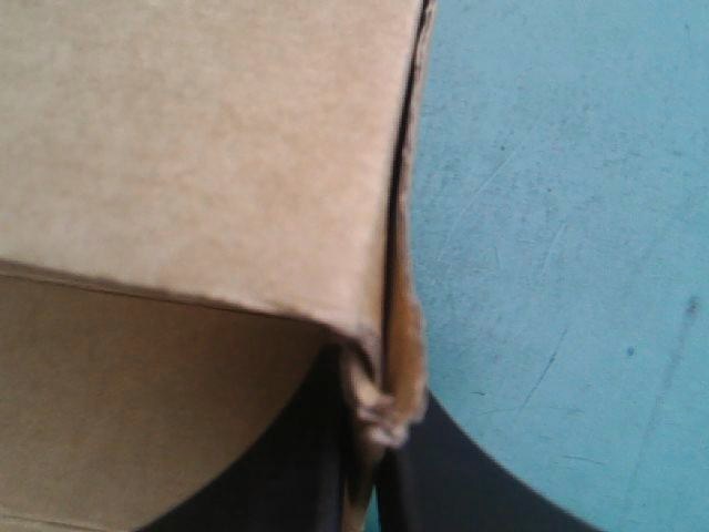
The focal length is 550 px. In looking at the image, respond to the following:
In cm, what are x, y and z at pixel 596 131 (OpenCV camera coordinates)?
(12.3, -5.5, 28.0)

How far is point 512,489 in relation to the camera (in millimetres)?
69

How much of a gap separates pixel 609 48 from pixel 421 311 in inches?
6.68

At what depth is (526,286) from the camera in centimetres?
26.7

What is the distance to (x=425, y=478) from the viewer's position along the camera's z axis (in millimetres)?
71

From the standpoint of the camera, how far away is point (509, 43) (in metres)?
0.287

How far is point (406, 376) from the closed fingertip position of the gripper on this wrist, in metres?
0.023

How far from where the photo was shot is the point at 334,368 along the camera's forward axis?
10.5 cm

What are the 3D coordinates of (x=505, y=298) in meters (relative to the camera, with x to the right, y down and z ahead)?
(0.074, 0.028, 0.266)

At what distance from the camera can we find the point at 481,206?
0.273 m

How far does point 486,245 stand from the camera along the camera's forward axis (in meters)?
0.270

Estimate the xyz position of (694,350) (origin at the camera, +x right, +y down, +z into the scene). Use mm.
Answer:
(162, 53, 263)

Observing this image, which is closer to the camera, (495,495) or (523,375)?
(495,495)

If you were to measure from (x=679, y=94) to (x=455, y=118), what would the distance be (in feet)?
0.378

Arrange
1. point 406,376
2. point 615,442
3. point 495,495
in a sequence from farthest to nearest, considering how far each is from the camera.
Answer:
point 615,442, point 406,376, point 495,495

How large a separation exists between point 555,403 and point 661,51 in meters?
0.189

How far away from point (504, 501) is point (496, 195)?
22.2cm

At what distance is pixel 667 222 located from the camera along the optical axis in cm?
27.3

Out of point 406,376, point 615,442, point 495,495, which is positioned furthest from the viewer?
point 615,442

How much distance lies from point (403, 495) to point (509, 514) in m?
0.013

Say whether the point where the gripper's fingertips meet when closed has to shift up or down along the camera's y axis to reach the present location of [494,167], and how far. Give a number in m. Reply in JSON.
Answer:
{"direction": "up", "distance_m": 0.069}

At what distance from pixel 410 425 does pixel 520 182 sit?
0.212 m

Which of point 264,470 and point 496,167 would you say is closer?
point 264,470

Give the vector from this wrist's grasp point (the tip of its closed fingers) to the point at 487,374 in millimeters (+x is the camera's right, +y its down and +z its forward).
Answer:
(62, 31, 138)

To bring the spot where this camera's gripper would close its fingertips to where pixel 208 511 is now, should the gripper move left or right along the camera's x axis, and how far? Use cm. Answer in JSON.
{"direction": "left", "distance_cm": 1.8}

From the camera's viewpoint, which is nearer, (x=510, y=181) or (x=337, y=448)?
(x=337, y=448)

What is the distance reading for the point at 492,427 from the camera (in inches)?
10.12
